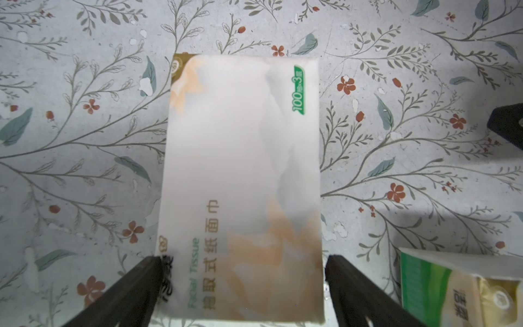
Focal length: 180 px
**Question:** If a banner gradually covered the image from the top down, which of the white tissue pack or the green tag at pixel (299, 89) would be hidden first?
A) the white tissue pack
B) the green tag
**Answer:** B

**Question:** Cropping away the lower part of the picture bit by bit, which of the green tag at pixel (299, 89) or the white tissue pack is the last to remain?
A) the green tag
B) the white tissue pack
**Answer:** A

